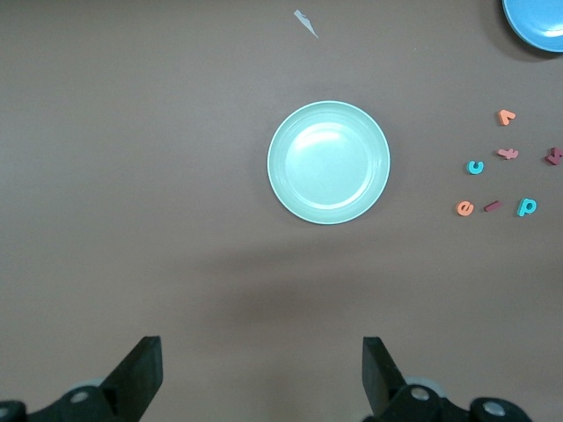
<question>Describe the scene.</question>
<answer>A pale turquoise plate sits on a plain grey-brown surface, with several small colourful letter-like pieces to its right. Part of a blue dish shows in the top right corner, and a small pale scrap lies near the top. Two dark gripper fingers reach in from the bottom edge.</answer>
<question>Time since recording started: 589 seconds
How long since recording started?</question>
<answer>It has been 589 seconds since recording started.</answer>
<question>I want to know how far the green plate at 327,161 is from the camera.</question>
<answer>0.568m</answer>
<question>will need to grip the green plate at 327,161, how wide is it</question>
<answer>0.197m</answer>
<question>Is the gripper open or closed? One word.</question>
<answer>Open</answer>
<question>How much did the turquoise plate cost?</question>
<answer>Can't tell from the photo.</answer>
